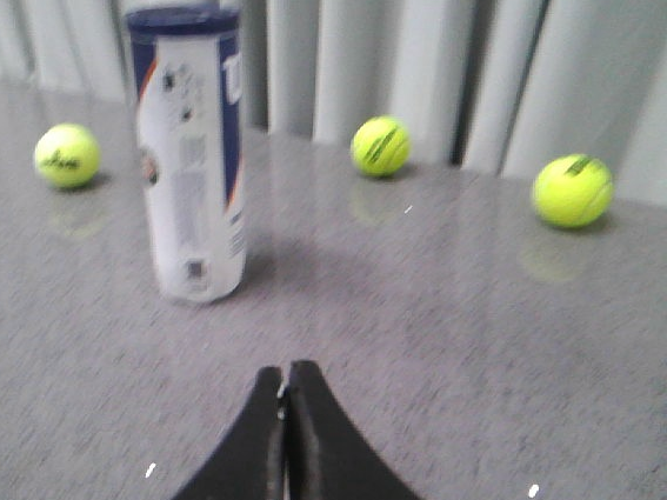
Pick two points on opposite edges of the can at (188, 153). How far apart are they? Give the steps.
Physical span ≈ 7.0 cm
Opposite edges: (141, 155), (240, 152)
Apparent span = √((240 − 141)² + (155 − 152)²) = 99 px
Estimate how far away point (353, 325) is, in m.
0.441
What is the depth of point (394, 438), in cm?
34.6
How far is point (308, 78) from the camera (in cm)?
78.9
